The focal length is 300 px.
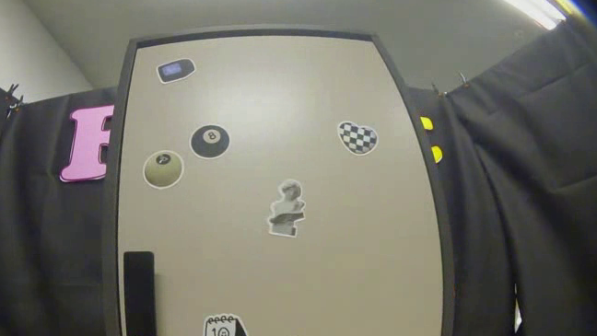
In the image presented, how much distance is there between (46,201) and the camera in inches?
26.20

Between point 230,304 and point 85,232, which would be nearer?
point 230,304

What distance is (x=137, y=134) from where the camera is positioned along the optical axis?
0.295 m

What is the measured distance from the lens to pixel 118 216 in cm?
25.5

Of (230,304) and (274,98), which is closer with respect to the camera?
(230,304)

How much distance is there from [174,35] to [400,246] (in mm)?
403

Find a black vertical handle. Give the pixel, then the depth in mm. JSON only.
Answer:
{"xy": [140, 314], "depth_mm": 210}

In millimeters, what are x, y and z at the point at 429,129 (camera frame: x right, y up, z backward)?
(465, 178, -1002)

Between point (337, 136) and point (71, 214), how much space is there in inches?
30.55

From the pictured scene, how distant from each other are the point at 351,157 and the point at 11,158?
1.116 metres

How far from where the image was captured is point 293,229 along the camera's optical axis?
11.06 inches

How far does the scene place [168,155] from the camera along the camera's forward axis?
0.291m

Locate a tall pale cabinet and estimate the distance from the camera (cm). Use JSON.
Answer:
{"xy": [272, 272], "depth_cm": 26.1}

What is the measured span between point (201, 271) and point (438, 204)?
0.266m

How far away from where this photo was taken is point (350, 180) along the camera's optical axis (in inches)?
12.23

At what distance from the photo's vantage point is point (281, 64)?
36.2 centimetres

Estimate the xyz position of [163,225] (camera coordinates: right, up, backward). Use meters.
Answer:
(-0.126, -0.059, -0.260)

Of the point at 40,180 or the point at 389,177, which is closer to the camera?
the point at 389,177

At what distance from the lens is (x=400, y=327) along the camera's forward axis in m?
0.262
